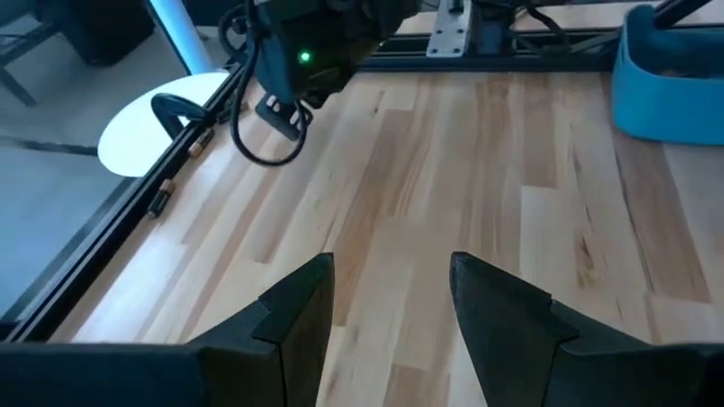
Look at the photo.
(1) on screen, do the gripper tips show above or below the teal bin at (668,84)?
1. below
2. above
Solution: 1
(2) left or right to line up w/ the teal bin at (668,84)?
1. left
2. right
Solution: 2
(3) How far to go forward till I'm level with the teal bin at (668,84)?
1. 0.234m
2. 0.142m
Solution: 1
